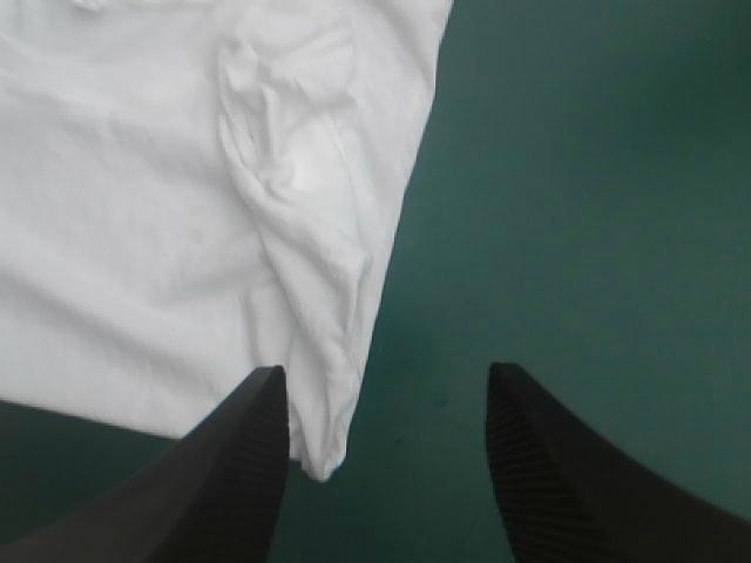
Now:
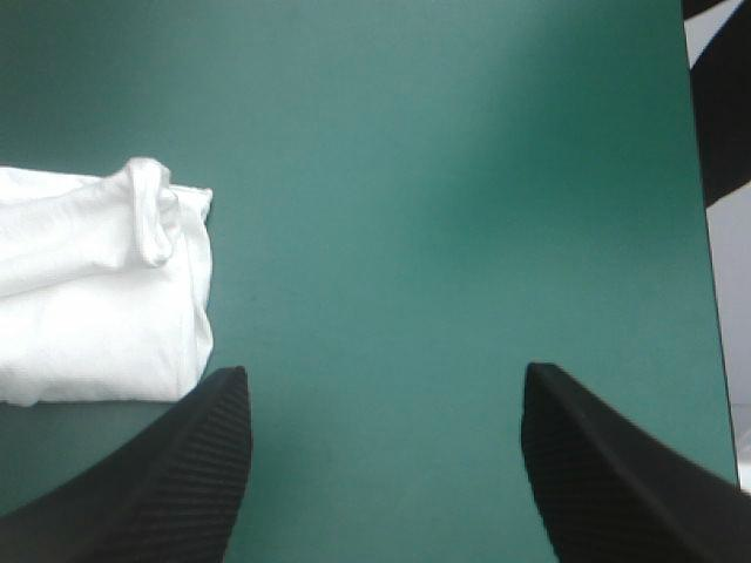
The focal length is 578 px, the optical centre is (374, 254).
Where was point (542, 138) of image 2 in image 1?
out of view
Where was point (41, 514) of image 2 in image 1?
on the gripper
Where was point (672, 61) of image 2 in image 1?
out of view
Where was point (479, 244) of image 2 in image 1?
[743, 134]
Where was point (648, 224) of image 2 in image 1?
out of view
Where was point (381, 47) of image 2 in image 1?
out of view
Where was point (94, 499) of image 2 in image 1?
on the gripper
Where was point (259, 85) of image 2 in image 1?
out of view
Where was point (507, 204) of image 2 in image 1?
out of view
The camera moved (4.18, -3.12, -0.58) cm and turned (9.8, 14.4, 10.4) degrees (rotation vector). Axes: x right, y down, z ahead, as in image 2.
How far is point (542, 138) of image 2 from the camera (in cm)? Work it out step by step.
In image 1: out of view, so can't triangulate
Depth: about 44.8 cm
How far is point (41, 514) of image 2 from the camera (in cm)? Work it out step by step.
In image 1: it moves with the camera, so can't triangulate
Depth: about 7.0 cm
